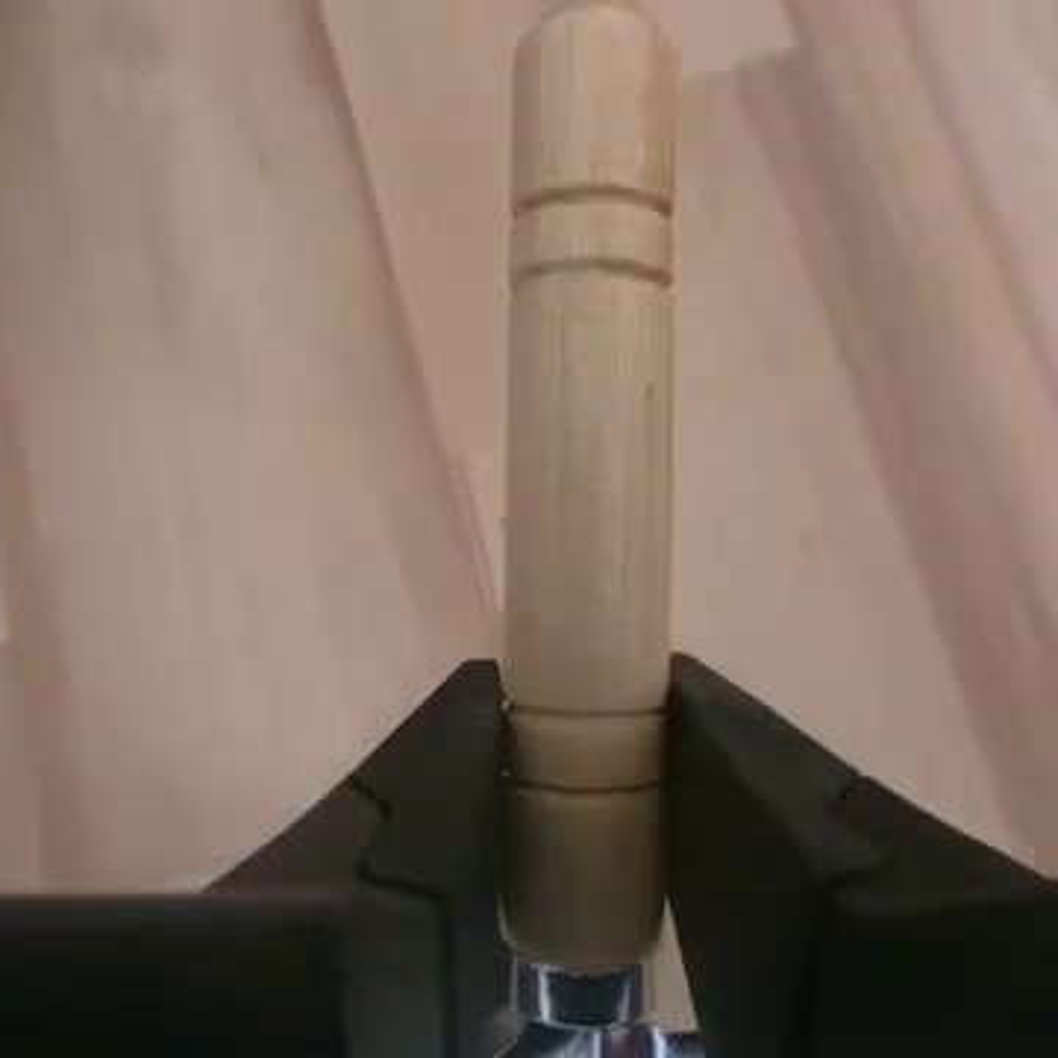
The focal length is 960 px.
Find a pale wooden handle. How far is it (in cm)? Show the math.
Pixel: (595, 69)
Edge pixels: (509, 483), (667, 486)
Apparent size = sqrt((667 - 509)**2 + (486 - 483)**2) = 158 px
Real size ~ 1.6 cm
Distance from the camera = focal length * real size / apparent size = 960 * 1.6 / 158 = 9.7 cm
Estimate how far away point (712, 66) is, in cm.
28.7
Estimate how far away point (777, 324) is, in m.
0.269
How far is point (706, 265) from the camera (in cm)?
27.5
